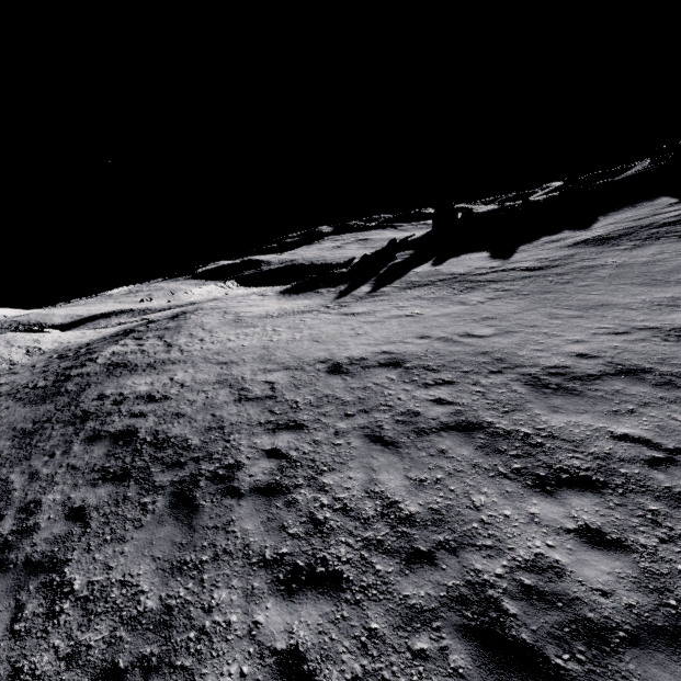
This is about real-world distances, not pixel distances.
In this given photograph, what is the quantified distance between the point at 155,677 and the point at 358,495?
11.4 ft

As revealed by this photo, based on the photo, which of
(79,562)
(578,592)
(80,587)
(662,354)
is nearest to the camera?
(578,592)

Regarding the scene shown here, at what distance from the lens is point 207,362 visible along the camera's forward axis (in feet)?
49.3

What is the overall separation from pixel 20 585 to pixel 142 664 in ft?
10.5

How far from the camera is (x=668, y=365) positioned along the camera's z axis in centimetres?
791

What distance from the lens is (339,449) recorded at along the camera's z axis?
7.59 metres

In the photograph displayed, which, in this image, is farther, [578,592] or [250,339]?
[250,339]

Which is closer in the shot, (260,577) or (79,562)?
(260,577)

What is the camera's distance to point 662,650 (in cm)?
348

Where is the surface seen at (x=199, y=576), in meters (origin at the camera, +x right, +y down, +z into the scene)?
(-2.15, 3.59, 5.34)

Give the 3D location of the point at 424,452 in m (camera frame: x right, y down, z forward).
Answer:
(1.66, 2.20, 6.92)

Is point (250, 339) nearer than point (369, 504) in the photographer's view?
No

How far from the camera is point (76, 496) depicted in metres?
7.75

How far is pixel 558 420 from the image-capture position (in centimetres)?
698

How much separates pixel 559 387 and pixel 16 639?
10567 mm

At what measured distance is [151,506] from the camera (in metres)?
6.98

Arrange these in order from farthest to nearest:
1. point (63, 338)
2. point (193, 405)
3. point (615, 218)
1. point (63, 338)
2. point (615, 218)
3. point (193, 405)

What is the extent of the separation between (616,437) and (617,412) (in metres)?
0.84

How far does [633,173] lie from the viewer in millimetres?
37738

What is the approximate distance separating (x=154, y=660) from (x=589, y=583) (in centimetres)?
539

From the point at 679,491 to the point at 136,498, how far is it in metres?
9.41

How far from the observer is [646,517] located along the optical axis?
4767 mm

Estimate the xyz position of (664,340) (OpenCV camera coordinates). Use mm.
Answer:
(8349, 2, 9066)
